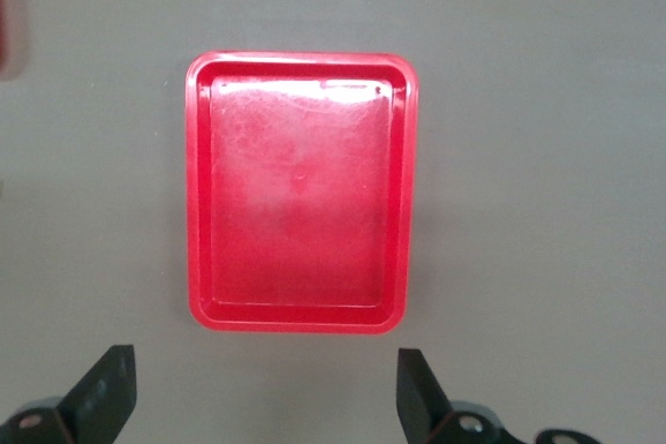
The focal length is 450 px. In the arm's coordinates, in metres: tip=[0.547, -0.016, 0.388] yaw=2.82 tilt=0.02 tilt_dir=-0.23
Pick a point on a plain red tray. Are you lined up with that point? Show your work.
Plain red tray: at (301, 138)
Where the gripper would land: (295, 206)
Error right in the image ≈ 0.009 m
Error up in the image ≈ 0.083 m
Image right, in the arm's axes = (cos(yaw), sin(yaw)) = (cos(2.82), sin(2.82)) = (-0.949, 0.316)
Image up, in the arm's axes = (-sin(yaw), cos(yaw)) = (-0.316, -0.949)
Move = error right * image right + error up * image up = 0.009 * (-0.949, 0.316) + 0.083 * (-0.316, -0.949) = (-0.035, -0.076) m
Goal = tip + move = (0.547, -0.016) + (-0.035, -0.076) = (0.512, -0.092) m
Distance to move = sqrt((-0.035)^2 + (-0.076)^2) = 0.084 m
Lined up (within 0.02 m)? 0.084 >= 0.02, so no
